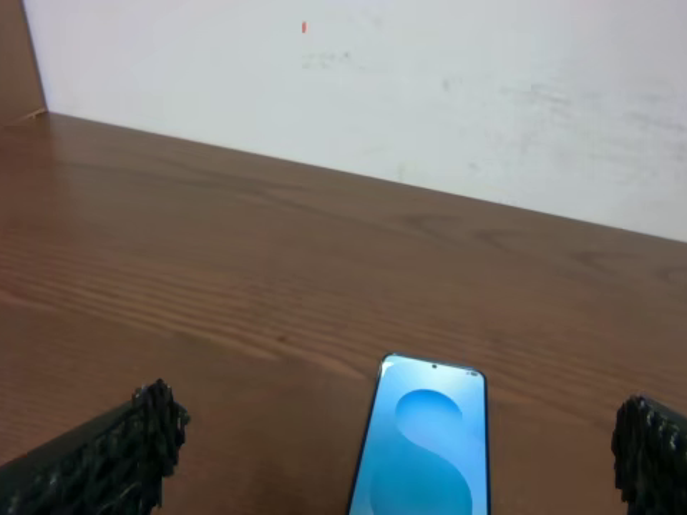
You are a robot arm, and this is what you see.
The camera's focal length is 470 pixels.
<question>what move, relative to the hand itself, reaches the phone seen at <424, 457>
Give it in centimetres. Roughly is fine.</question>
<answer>2 cm right, 15 cm down, 12 cm forward.</answer>
